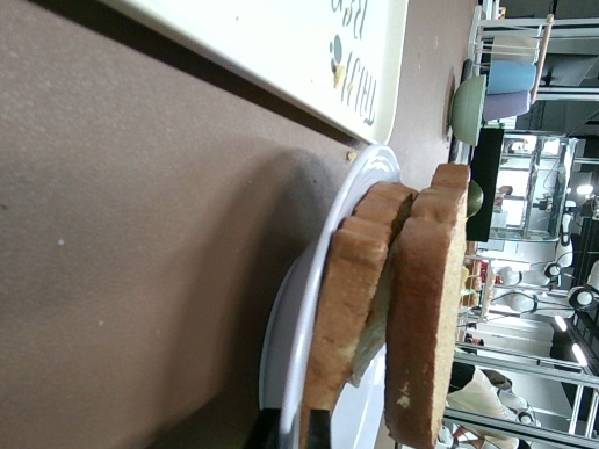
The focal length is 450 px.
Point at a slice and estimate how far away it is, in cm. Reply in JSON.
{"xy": [428, 258], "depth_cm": 16.3}
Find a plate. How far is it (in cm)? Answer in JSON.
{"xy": [356, 418], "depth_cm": 29.6}
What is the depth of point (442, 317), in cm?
17.7
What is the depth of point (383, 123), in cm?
32.4
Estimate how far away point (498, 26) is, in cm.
108.7
